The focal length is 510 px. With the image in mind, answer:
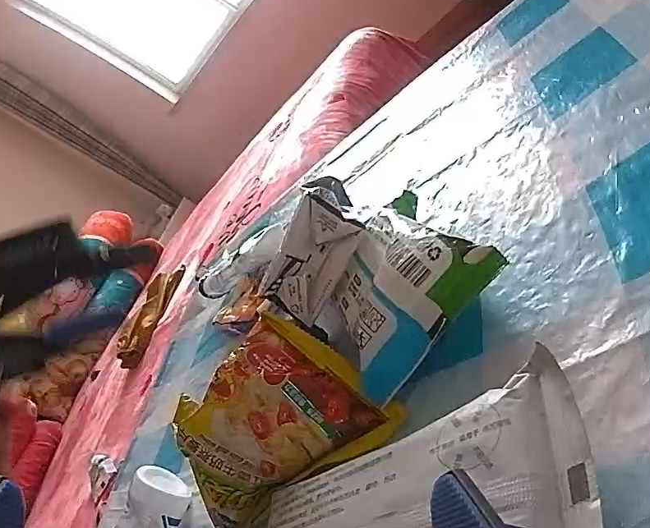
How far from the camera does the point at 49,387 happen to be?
1912 millimetres

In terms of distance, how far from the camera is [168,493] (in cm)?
24.7

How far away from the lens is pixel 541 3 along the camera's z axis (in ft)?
1.002

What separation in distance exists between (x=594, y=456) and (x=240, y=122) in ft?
9.958

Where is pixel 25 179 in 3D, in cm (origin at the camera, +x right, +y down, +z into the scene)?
(-190.3, -61.5, 285.1)

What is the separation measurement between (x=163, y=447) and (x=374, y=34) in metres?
1.553

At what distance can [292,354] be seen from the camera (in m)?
0.187

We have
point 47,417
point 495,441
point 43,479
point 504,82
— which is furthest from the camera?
point 47,417

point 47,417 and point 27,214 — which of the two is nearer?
point 47,417

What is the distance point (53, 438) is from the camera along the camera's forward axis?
1687 millimetres

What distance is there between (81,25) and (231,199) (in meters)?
2.203

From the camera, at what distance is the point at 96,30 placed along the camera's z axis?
272.8 centimetres

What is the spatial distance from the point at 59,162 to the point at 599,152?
11.580 ft

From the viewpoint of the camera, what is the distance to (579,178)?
0.189 meters

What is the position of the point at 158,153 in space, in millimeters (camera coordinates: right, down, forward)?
(-1071, -751, 3174)

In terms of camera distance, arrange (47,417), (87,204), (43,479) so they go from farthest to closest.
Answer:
1. (87,204)
2. (47,417)
3. (43,479)

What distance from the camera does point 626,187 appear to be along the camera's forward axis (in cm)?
16.4

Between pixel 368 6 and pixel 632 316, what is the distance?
8.721 ft

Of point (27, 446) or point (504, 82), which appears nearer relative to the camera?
point (504, 82)

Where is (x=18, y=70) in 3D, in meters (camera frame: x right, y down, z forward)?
(-1.973, -1.405, 2.799)

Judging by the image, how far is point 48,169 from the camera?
3005mm

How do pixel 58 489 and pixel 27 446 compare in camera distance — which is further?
pixel 27 446

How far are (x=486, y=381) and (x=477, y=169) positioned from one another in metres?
0.129
